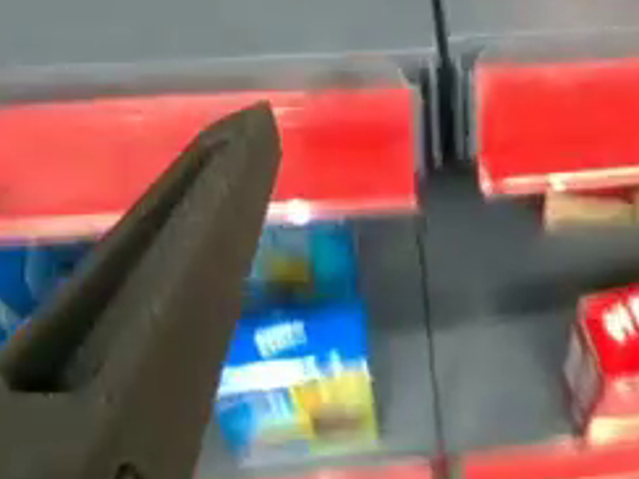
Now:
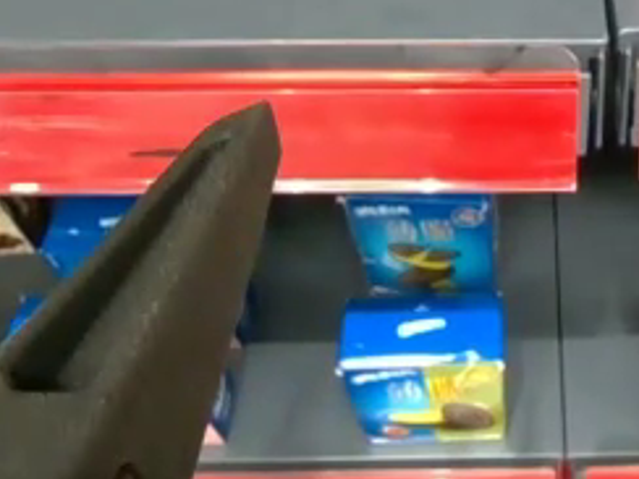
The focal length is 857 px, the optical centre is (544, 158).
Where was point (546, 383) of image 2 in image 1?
[416, 376]
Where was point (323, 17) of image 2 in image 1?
[132, 38]
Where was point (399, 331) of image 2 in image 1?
[258, 337]
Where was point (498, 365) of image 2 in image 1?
[364, 368]
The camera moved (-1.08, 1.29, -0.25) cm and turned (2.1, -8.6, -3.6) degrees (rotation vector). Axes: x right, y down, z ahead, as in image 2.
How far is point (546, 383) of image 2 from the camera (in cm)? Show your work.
Same point in image 1: (416, 376)
Lens distortion: small
Corrected for the turn = (416, 376) rotated by (-2.1, 8.6, 3.6) degrees = (531, 402)
Shift in y = 402 - 383 = 19 px
Pixels from centre = 402 - 158 = 244 px
Depth = (focal length * move down - pixels from centre * move ahead) / shift = (857 * 1.29 - 244 * (-0.25)) / 19 = (1105.53 - (-61)) / 19 = 1166.53 / 19 = 61.4 cm
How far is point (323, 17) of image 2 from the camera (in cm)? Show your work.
Same point in image 1: (132, 38)
Lens distortion: small
Corrected for the turn = (132, 38) rotated by (-2.1, 8.6, 3.6) degrees = (289, 56)
Shift in y = 56 - 17 = 39 px
Pixels from centre = 56 - 158 = -102 px
Depth = (focal length * move down - pixels from centre * move ahead) / shift = (857 * 1.29 - (-102) * (-0.25)) / 39 = (1105.53 - 25.5) / 39 = 1080.03 / 39 = 27.7 cm
